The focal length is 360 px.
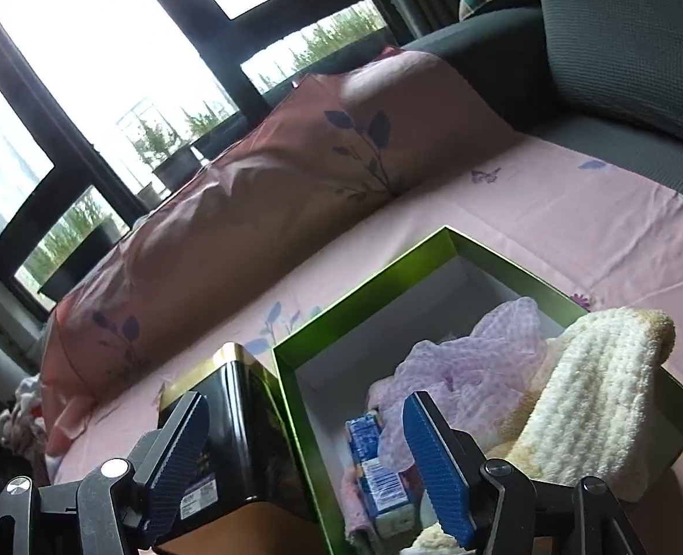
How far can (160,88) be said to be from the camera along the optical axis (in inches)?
42.25

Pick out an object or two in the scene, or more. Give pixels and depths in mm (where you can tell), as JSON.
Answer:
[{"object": "blue packet", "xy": [376, 478], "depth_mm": 188}, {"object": "lilac mesh cloth", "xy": [472, 365]}, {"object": "cream knitted cloth", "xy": [594, 394], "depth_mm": 115}, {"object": "green box", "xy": [310, 440]}]

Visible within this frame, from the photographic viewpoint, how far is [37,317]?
1144mm

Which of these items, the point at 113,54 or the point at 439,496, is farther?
the point at 113,54

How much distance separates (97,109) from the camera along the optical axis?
1.000 meters

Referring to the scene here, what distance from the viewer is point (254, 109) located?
114.9 cm

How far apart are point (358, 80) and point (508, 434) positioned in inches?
24.60

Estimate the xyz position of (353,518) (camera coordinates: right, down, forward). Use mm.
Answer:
(10, 142, 178)

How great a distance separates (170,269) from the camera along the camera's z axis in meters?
0.599

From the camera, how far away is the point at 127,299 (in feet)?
1.975

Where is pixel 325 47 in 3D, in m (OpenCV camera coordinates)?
(-0.039, -0.893, 1.188)

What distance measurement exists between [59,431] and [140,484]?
2.510ft

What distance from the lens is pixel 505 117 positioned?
58.3cm

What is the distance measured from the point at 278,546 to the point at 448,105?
66.0cm

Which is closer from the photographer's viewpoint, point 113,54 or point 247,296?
point 247,296

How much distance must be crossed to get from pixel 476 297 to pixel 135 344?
2.072 ft

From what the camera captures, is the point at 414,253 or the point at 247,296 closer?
the point at 414,253

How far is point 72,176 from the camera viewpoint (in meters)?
1.012
